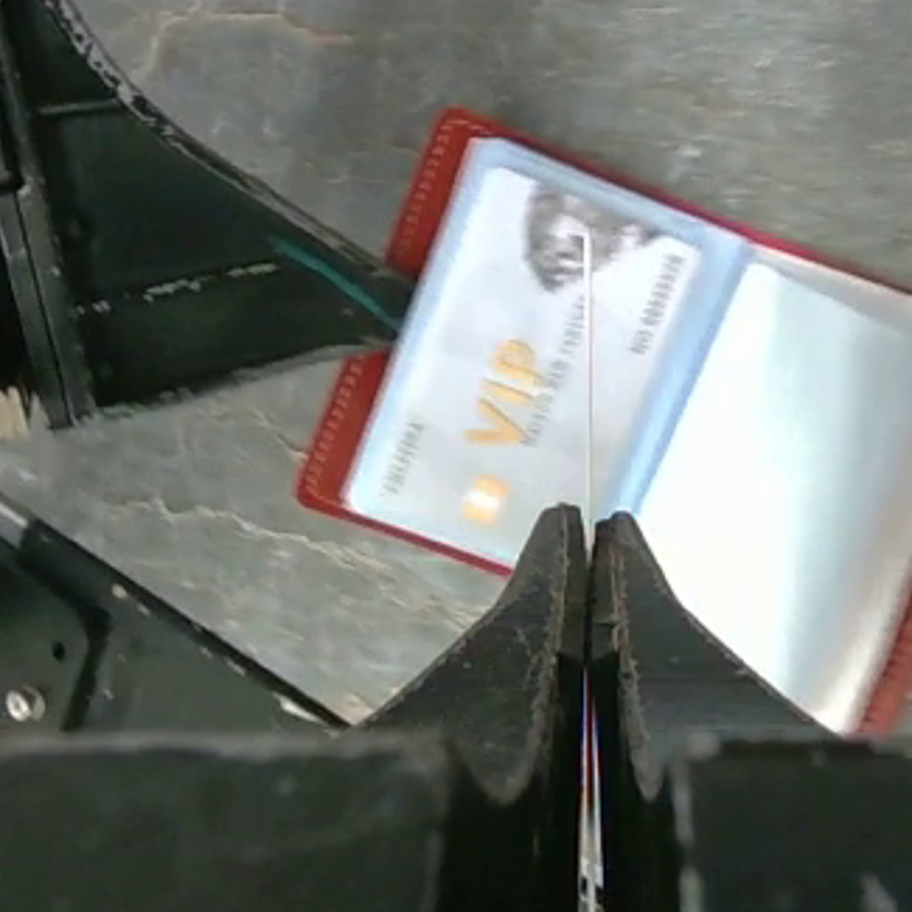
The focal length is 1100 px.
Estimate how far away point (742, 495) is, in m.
0.255
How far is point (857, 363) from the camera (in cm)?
24.6
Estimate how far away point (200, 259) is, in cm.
23.4
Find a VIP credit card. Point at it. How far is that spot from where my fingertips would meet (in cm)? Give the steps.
Where the fingertips would meet: at (588, 541), depth ≈ 14.9 cm
VIP credit card: at (506, 377), depth ≈ 26.5 cm
Ahead = object depth − fingertip depth = 26.5 − 14.9 = 11.6 cm
Right of the fingertips ≈ -2.1 cm
Down from the fingertips ≈ -2.6 cm
Straight-line distance = √(ahead² + right² + down²) = √(11.6² + (-2.1)² + (-2.6)²) = 12.1 cm
